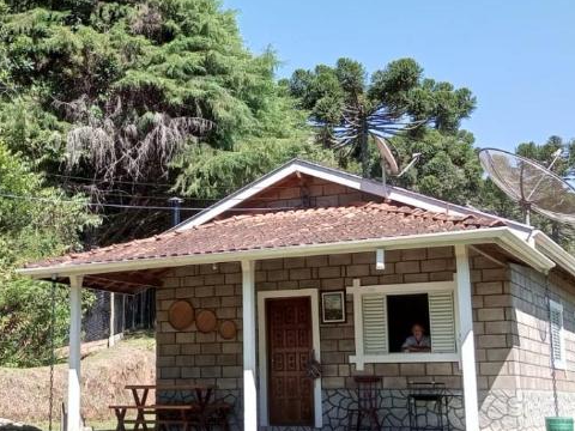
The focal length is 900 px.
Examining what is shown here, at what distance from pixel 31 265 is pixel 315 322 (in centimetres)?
403

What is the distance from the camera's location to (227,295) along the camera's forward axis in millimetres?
13347

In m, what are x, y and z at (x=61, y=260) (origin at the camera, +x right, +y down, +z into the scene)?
(-3.11, 0.62, 12.21)

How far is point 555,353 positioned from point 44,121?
523 inches

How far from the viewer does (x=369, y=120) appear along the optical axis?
33.4 m

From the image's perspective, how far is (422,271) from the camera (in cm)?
1235

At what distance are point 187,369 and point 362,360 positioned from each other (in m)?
2.71

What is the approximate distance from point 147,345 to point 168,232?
7.45 m

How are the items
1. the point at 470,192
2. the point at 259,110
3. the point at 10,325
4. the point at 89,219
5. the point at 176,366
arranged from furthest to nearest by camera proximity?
the point at 470,192, the point at 259,110, the point at 89,219, the point at 10,325, the point at 176,366

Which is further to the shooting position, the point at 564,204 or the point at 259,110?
the point at 259,110

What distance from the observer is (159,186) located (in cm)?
2390

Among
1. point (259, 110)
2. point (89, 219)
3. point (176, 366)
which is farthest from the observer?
point (259, 110)

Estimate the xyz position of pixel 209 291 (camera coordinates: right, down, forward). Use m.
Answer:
(-1.17, 1.14, 13.46)

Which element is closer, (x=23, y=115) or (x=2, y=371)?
(x=2, y=371)

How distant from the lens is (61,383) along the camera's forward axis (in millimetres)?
16199

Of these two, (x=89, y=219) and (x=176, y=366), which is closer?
(x=176, y=366)

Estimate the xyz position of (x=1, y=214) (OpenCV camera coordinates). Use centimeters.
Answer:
(-601, -2, 1854)

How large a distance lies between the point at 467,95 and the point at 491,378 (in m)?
25.2

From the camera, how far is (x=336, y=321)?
1268 cm

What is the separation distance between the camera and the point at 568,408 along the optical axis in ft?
47.7

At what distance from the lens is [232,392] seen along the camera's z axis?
1308 cm

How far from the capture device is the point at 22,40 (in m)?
22.4

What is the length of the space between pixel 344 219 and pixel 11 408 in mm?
7068
